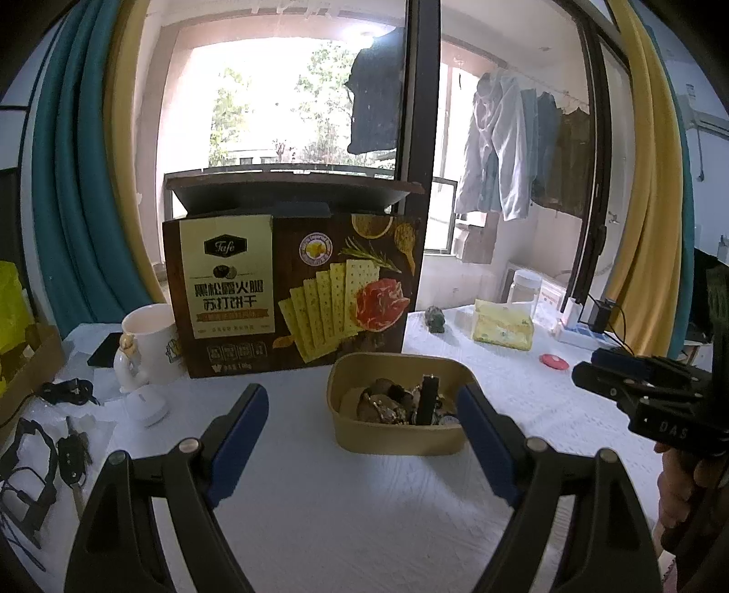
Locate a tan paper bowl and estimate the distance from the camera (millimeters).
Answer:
(397,440), 247 millimeters

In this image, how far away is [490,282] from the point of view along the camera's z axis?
2.347m

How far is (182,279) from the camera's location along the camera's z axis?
279 millimetres

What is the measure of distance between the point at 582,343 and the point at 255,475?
2.075ft

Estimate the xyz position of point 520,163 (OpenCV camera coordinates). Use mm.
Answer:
(789, -731, 1074)

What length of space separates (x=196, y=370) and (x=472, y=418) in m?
0.359

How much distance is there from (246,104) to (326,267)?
4.476ft

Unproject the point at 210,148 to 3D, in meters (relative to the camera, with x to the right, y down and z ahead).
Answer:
(-0.808, -0.878, 1.160)

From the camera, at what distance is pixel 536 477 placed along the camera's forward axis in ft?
0.169

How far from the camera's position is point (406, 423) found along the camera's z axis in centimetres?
27.3

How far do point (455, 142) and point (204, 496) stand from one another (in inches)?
92.13

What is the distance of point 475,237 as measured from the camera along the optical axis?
2144 millimetres

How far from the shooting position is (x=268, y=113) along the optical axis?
3.583ft

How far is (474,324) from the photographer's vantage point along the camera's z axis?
488 millimetres

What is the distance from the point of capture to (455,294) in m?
2.371

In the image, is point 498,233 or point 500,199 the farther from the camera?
point 498,233

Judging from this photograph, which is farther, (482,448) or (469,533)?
(469,533)

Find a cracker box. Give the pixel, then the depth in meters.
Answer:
[292,283], 0.330 meters

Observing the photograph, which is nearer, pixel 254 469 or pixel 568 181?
pixel 254 469

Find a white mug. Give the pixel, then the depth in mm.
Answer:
(151, 338), 282 mm
